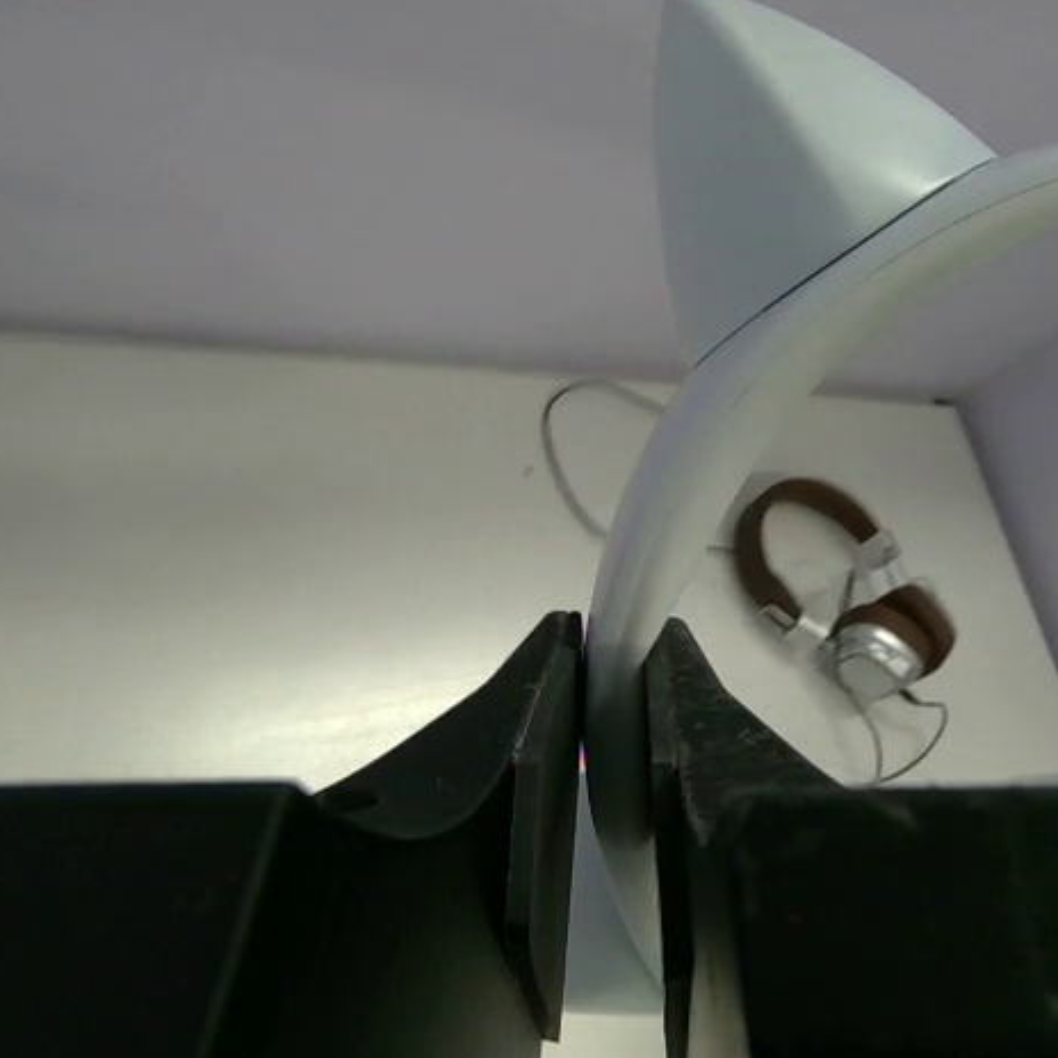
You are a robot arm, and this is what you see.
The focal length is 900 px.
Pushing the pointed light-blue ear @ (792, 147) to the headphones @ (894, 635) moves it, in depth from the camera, farther
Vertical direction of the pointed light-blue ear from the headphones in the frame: up
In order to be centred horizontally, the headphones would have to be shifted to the left.
